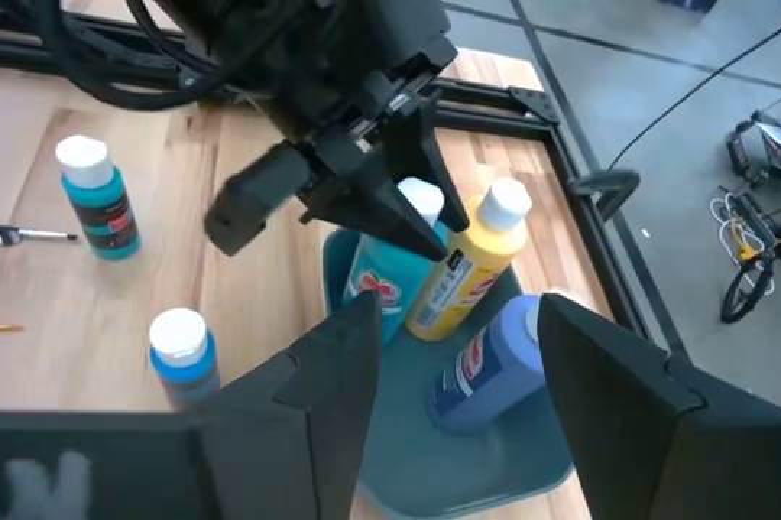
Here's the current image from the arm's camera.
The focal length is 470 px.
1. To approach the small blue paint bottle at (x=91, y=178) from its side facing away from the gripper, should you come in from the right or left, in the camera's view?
left
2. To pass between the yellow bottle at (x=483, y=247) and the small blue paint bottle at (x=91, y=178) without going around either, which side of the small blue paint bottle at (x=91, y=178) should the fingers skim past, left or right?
right
